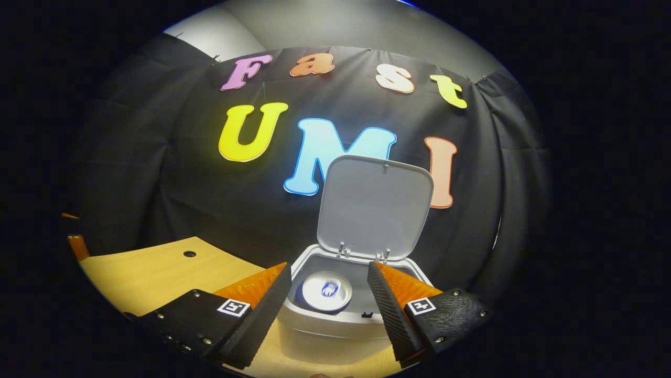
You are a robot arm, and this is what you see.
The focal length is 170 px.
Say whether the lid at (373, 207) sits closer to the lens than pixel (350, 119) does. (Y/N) Y
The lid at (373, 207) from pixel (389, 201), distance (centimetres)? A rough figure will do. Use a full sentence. Measured in 3D, the distance from the lid at (373, 207) to pixel (389, 201) is 3 centimetres.
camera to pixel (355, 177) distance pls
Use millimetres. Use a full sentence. In this image, the depth of pixel (355, 177) is roughly 286 millimetres.
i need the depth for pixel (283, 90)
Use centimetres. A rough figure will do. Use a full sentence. Pixel (283, 90) appears at a camera distance of 55 centimetres.
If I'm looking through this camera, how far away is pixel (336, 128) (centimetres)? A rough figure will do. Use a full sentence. The distance from the camera to pixel (336, 128) is 54 centimetres.
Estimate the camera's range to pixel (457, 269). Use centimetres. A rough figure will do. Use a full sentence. The distance from the camera to pixel (457, 269) is 49 centimetres.
